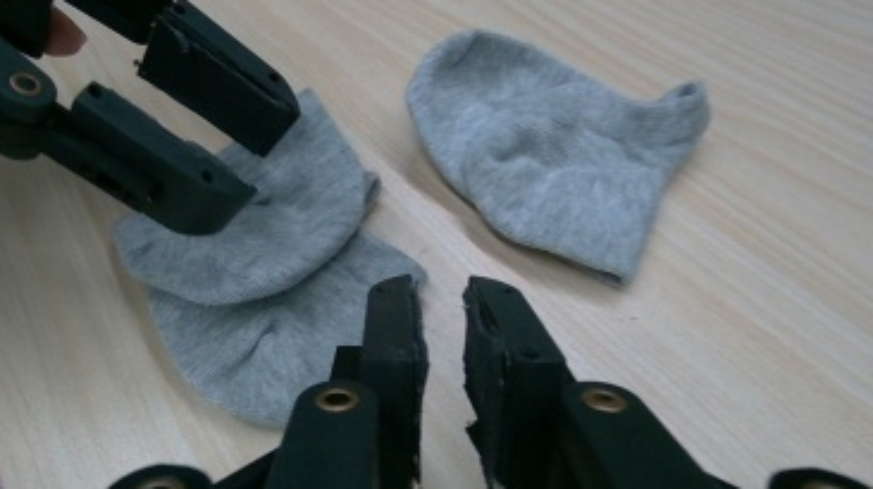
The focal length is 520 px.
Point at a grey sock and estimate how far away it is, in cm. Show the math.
Position in the image: (559, 153)
Edges: (414, 80), (664, 187)
Span in the image = sqrt((664 - 414)**2 + (187 - 80)**2) = 272 px
Actual span ~ 8.9 cm
Depth = focal length * actual span / span in the image = 520 * 8.9 / 272 = 17.0 cm
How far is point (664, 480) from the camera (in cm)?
5.4
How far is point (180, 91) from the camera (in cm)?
13.7
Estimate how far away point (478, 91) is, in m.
0.192
